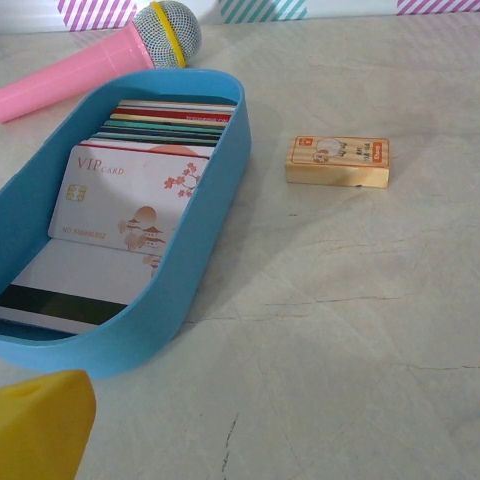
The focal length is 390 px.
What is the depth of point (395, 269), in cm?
19.7
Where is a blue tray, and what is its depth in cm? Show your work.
Pixel: (196, 251)
Opposite edges: (13, 176), (210, 255)
Size in the image = sqrt((210 - 13)^2 + (255 - 176)^2) = 212 px
Physical size ≈ 10.9 cm
Distance = focal length * physical size / size in the image = 390 * 10.9 / 212 = 20.1 cm
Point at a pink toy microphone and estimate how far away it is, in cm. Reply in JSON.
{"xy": [77, 70], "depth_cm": 31.1}
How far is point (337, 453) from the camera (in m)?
0.147
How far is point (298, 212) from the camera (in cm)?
22.7
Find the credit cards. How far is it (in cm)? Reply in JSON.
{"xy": [127, 200], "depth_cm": 21.2}
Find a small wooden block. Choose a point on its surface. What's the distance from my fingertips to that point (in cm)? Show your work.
Where the fingertips would meet: at (287, 389), depth ≈ 9.3 cm
Small wooden block: at (338, 163), depth ≈ 23.1 cm
Forward = object depth - fingertip depth = 23.1 - 9.3 = 13.8 cm
Right of the fingertips ≈ 3.2 cm
Down from the fingertips ≈ -8.1 cm
Total distance = sqrt(forward^2 + right^2 + down^2) = sqrt(13.8^2 + 3.2^2 + (-8.1)^2) = 16.3 cm
